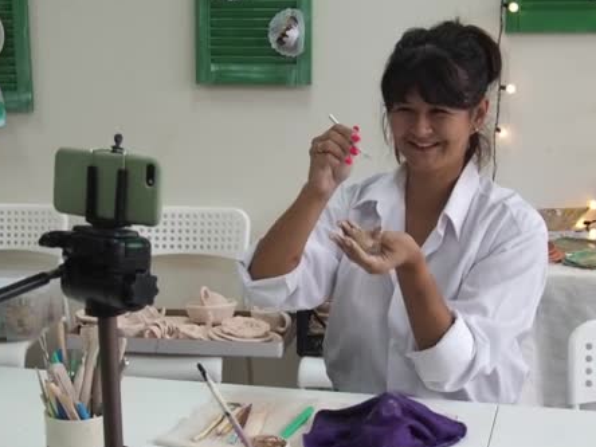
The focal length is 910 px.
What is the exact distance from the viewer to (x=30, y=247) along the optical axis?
3007mm

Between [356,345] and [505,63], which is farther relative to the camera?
[505,63]

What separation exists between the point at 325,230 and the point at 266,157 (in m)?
1.22

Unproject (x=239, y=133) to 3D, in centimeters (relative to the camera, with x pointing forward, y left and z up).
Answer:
(297, 19, 29)

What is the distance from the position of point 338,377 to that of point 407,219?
33 cm

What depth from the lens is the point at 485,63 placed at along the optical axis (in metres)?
1.62

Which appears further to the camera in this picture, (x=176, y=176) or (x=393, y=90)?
(x=176, y=176)

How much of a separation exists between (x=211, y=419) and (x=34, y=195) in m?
1.94

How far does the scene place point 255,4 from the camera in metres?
2.85

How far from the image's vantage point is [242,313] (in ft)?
8.87

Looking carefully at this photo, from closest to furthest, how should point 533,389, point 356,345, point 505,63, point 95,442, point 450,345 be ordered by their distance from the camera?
point 95,442
point 450,345
point 356,345
point 533,389
point 505,63

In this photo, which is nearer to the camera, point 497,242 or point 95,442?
point 95,442

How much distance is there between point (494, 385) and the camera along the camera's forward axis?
5.25ft

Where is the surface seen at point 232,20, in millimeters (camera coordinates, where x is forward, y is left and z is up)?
(2874, 206, 641)

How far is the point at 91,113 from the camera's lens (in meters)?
3.05

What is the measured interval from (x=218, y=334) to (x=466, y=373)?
1.10 metres

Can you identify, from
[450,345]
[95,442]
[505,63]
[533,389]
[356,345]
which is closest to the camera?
[95,442]

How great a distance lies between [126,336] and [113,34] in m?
1.08

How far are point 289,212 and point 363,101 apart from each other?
128 centimetres

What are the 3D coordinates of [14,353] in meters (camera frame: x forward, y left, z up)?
(2.45, 0.76, -0.35)

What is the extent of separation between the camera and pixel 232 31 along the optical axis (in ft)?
9.44

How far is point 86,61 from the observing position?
303 centimetres

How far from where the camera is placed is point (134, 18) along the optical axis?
297 centimetres
